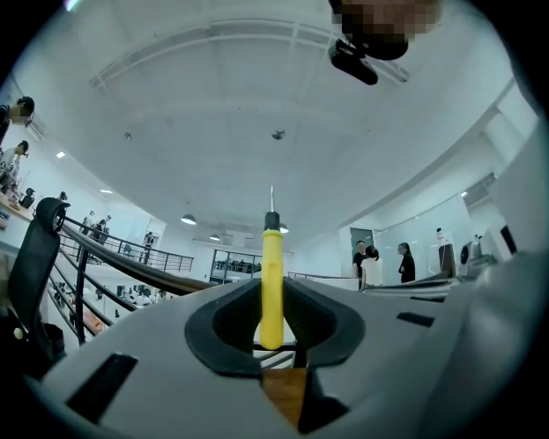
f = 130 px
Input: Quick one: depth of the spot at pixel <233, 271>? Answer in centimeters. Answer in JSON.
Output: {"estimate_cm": 666}
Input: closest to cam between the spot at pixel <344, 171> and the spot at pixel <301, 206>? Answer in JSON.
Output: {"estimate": "spot at pixel <344, 171>"}
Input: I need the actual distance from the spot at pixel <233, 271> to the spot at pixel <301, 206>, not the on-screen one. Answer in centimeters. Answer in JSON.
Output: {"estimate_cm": 494}
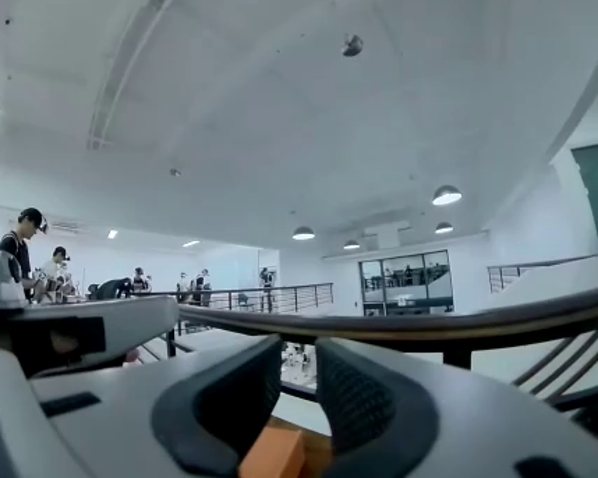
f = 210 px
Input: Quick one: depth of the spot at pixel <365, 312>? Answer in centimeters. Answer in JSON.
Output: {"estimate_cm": 674}
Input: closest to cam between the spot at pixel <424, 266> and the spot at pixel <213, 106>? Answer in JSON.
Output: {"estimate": "spot at pixel <213, 106>"}
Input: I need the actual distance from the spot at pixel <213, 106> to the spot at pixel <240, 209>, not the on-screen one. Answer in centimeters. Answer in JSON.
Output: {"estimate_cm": 279}
